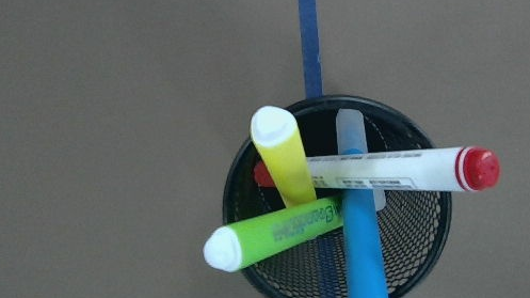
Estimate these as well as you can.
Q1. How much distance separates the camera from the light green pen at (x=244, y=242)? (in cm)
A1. around 16.8 centimetres

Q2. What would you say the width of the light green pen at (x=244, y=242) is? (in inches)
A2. around 0.6 inches

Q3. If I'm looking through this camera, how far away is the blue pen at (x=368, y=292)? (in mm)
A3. around 175 millimetres

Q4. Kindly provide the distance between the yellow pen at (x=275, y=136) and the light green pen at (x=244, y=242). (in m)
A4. around 0.038 metres

